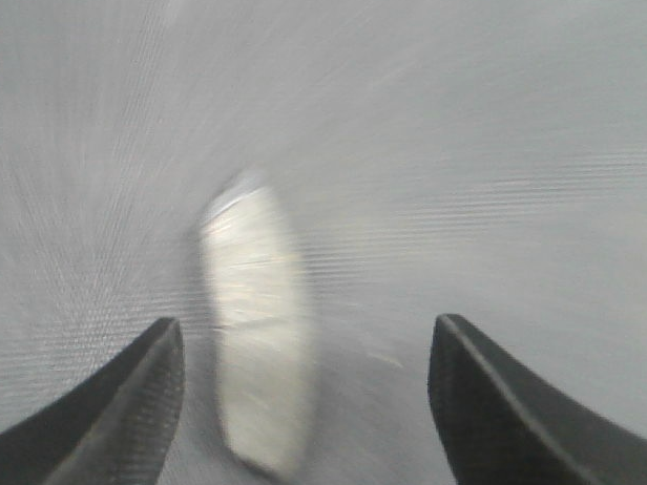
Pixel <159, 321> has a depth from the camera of 0.11 meters.
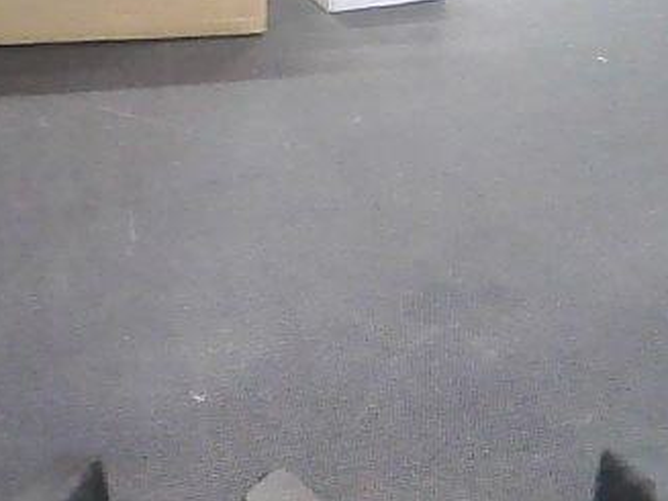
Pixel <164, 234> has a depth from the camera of 0.65 meters.
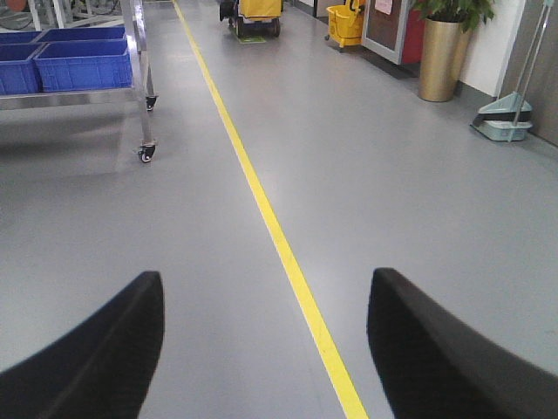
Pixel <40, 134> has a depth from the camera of 2.59 meters.
